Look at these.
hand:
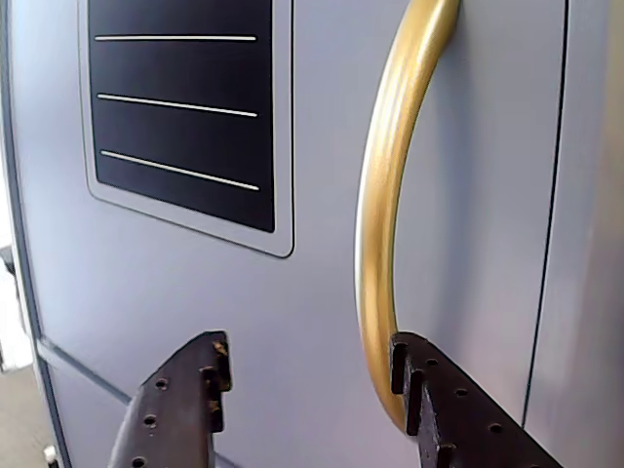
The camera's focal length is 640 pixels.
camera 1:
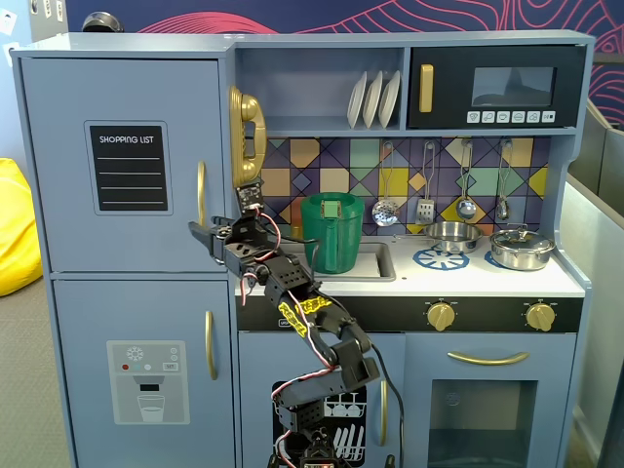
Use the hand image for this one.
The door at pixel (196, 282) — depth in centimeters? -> 29.9
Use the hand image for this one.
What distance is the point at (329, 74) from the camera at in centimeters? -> 21.1
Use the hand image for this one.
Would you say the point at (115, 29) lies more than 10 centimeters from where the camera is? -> Yes
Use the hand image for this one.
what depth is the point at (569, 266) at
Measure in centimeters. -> 16.8
